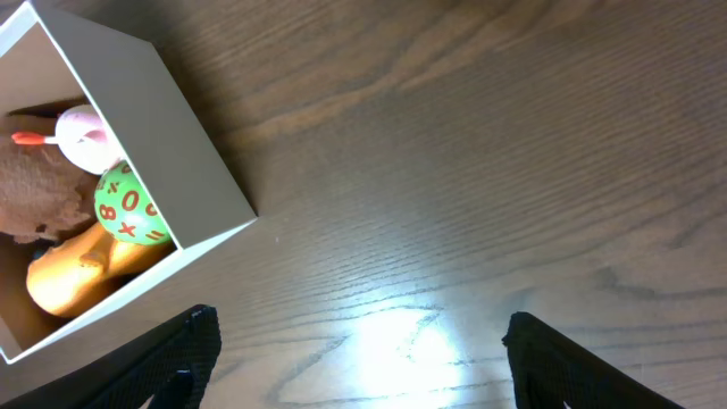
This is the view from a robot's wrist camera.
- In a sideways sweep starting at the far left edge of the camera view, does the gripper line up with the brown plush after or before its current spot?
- Before.
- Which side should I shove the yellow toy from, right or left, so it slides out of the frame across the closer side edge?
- Right.
